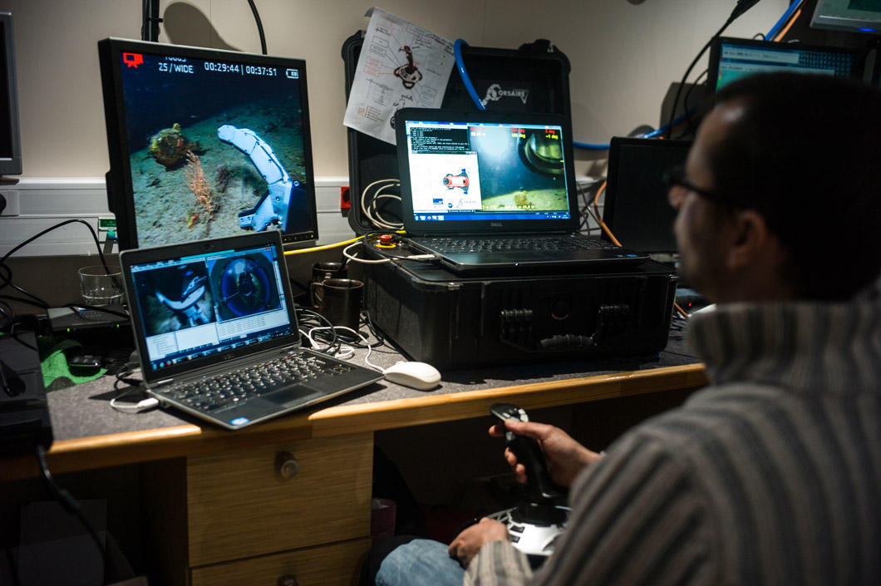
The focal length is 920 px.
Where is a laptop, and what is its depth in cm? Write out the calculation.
Location: (228, 332)
Edge pixels: (121, 253), (326, 399)
Apparent size = sqrt((326 - 121)^2 + (399 - 253)^2) = 252 px
Physical size ≈ 38.2 cm
Distance = focal length * physical size / apparent size = 920 * 38.2 / 252 = 139.5 cm
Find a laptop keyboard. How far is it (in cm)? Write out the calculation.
Location: (516, 243)
Edge pixels: (423, 243), (617, 247)
Apparent size = sqrt((617 - 423)^2 + (247 - 243)^2) = 194 px
Physical size ≈ 35.5 cm
Distance = focal length * physical size / apparent size = 920 * 35.5 / 194 = 168.4 cm
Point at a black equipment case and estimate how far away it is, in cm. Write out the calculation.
Location: (520, 313)
Edge pixels: (370, 313), (669, 313)
Apparent size = 669 - 370 = 299 px
Physical size ≈ 49.9 cm
Distance = focal length * physical size / apparent size = 920 * 49.9 / 299 = 153.5 cm
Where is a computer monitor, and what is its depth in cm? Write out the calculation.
Location: (205, 143)
Edge pixels: (101, 81), (314, 203)
Apparent size = sqrt((314 - 101)^2 + (203 - 81)^2) = 245 px
Physical size ≈ 41.0 cm
Distance = focal length * physical size / apparent size = 920 * 41.0 / 245 = 154.0 cm
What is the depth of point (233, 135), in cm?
157.2
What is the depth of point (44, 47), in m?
1.653
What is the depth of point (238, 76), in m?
1.566
